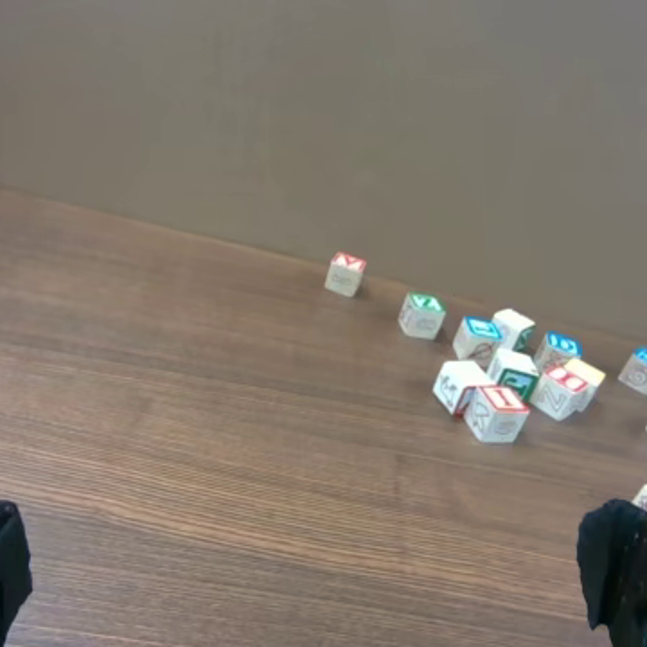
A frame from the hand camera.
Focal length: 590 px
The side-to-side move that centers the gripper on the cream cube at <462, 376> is 0.11 m right.
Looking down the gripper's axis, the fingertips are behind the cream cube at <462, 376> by 0.31 m.
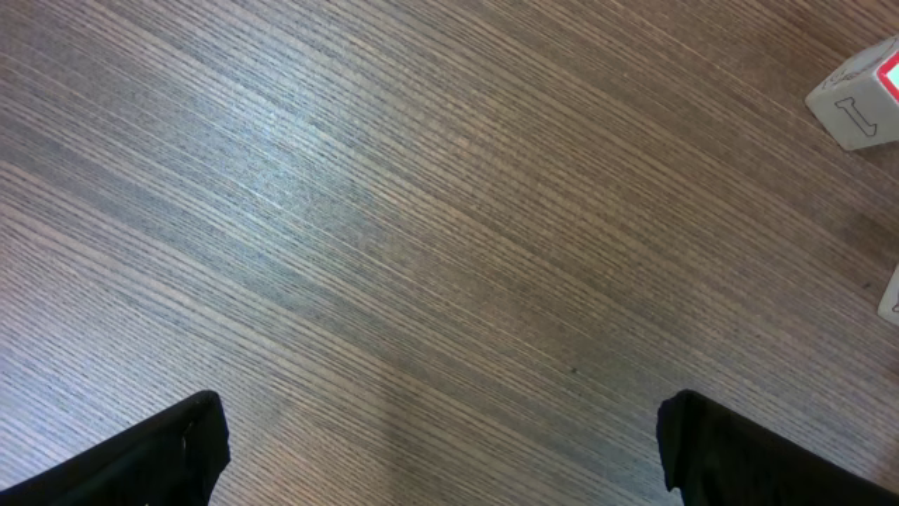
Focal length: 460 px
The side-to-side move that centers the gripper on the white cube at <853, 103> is 0.16 m right.
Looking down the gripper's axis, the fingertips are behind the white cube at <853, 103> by 0.11 m.
